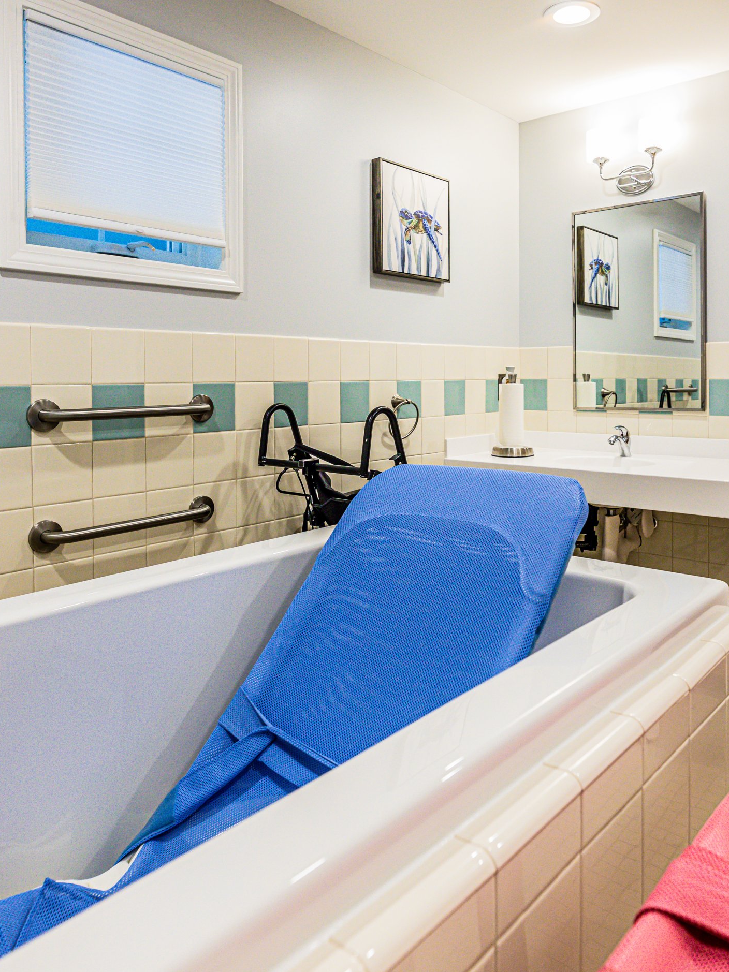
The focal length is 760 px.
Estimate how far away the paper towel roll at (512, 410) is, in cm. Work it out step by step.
Opposite edges: (511, 382), (511, 447)
Actual size ≈ 25.1 cm
Size in the image = 447 - 382 = 65 px
Distance = focal length × actual size / size in the image = 760 × 25.1 / 65 = 293.5 cm
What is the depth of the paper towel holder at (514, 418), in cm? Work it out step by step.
Opposite edges: (513, 369), (512, 457)
Actual size ≈ 34.5 cm
Size in the image = √((513 - 512)² + (457 - 369)²) = 88 px
Distance = focal length × actual size / size in the image = 760 × 34.5 / 88 = 298.0 cm
